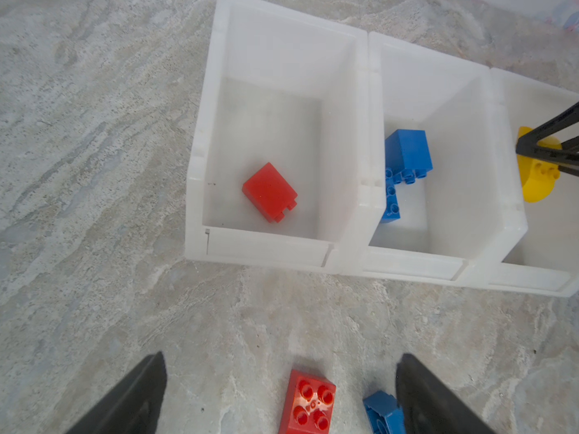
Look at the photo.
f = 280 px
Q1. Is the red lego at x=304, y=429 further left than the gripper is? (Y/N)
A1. N

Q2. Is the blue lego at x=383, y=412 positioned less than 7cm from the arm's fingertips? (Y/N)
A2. N

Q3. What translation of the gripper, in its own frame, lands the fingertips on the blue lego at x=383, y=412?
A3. In the gripper frame, the offset from the fingertips to the blue lego at x=383, y=412 is 7.9cm right, 13.1cm down and 5.9cm forward.

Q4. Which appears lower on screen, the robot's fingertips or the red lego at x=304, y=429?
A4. The red lego at x=304, y=429 is lower in the image.

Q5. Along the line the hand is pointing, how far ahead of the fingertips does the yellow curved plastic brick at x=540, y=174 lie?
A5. That'd be 17.0cm.

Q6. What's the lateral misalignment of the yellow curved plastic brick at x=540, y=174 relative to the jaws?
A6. Roughly 23.4cm right for the yellow curved plastic brick at x=540, y=174.

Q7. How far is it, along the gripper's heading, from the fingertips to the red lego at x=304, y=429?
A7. I'd say 5.1cm.

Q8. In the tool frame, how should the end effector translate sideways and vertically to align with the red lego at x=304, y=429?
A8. To center the red lego at x=304, y=429 on the tool axis, the gripper moves 1.9cm right and 13.3cm down.

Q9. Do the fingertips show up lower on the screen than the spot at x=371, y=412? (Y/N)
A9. N.

